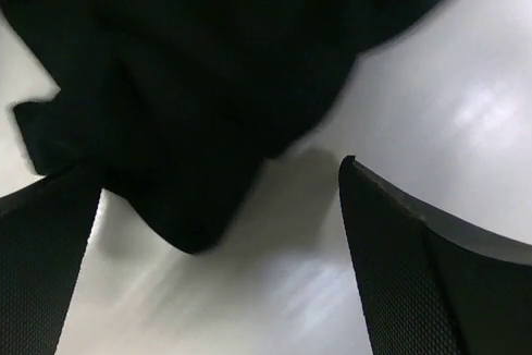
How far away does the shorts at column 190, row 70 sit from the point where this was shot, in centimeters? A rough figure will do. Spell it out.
Fourteen centimetres
